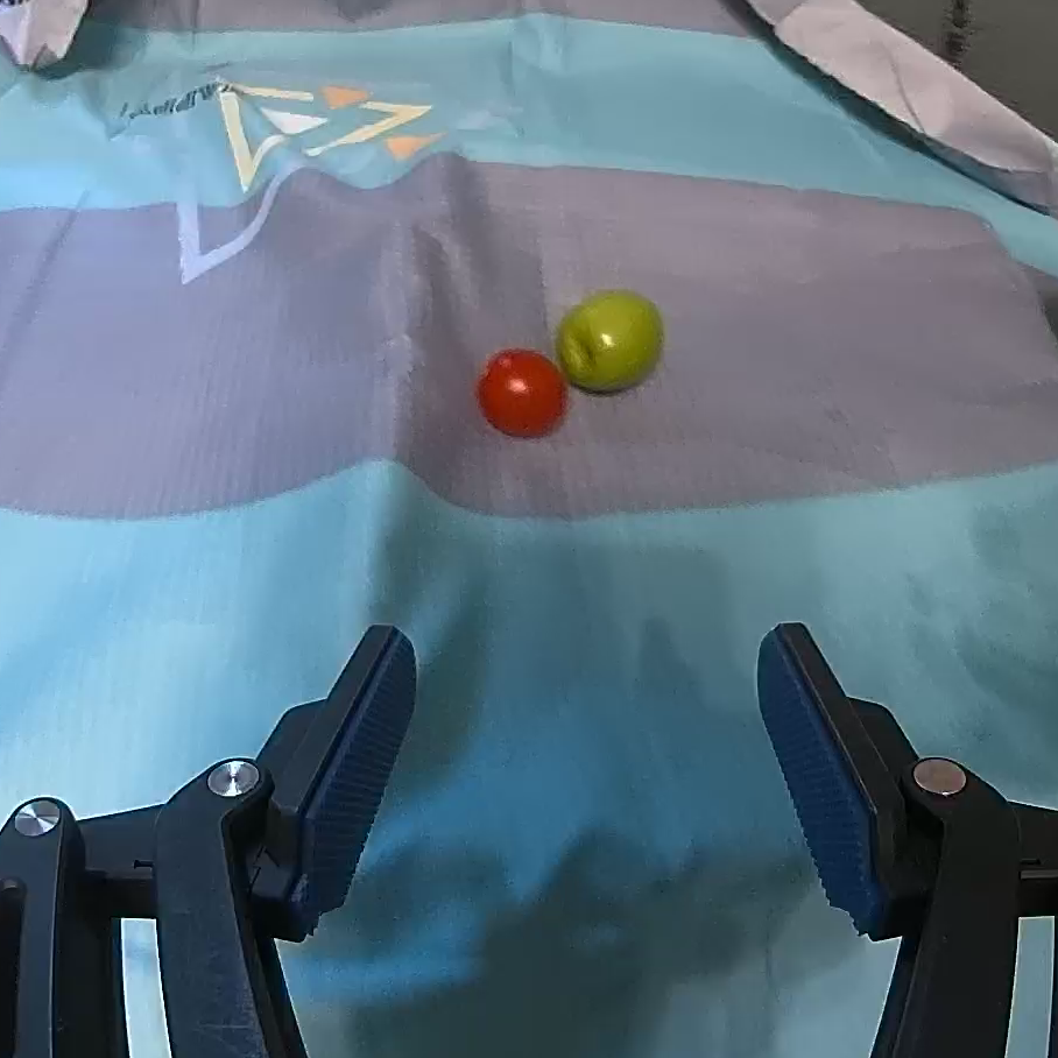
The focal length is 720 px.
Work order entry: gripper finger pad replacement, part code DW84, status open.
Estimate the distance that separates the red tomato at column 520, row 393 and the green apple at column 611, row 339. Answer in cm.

3.7 centimetres

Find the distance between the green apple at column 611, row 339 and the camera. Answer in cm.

23.4 centimetres

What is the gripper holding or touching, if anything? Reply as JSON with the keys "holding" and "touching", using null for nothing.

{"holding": null, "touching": null}

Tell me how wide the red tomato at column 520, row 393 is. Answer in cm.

2.9 centimetres

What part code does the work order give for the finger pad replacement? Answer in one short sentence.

The part code is DW84.

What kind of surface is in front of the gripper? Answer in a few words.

A wrinkled, striped cloth

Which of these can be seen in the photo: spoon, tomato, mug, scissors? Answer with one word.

Tomato

